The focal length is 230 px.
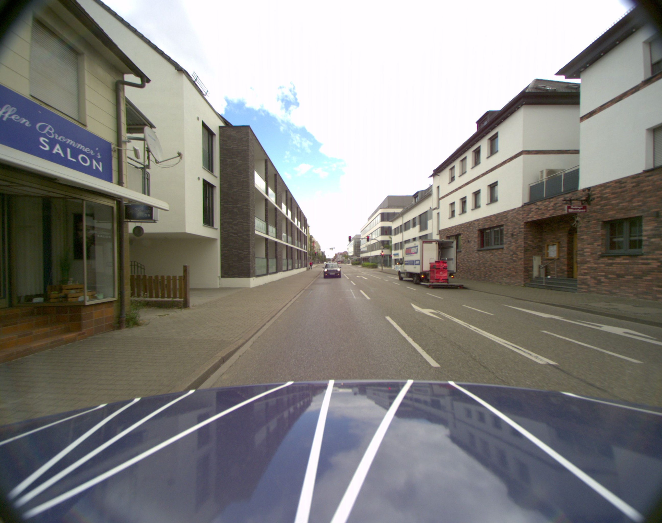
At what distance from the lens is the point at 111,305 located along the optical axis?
487 cm

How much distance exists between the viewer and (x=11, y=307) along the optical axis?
4128 mm

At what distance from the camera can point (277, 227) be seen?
1997 centimetres

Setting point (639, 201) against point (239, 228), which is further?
point (239, 228)

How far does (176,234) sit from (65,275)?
5786mm

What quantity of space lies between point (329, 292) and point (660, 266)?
11720 mm

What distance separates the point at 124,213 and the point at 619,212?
49.3ft

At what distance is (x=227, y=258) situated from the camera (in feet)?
43.8

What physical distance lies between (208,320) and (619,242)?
49.2 ft

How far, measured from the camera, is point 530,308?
820 centimetres

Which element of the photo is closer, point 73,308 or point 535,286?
point 73,308

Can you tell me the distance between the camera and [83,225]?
4989 mm

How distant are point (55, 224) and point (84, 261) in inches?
35.0

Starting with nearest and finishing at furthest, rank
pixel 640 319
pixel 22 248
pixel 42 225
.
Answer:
1. pixel 22 248
2. pixel 42 225
3. pixel 640 319

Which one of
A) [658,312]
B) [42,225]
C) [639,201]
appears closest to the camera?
[42,225]

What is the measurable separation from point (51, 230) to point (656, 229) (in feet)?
53.1

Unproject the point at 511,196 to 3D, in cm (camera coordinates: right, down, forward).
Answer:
(1011, -380, 1309)

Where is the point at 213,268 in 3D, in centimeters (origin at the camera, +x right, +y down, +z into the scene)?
(-675, 22, 1316)

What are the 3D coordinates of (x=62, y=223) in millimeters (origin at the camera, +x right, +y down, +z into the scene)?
(-5764, -864, 4969)

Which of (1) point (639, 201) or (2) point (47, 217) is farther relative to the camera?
(1) point (639, 201)

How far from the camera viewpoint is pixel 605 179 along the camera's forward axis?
8.64m

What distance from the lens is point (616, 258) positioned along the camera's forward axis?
8291 mm

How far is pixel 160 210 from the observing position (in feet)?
15.6
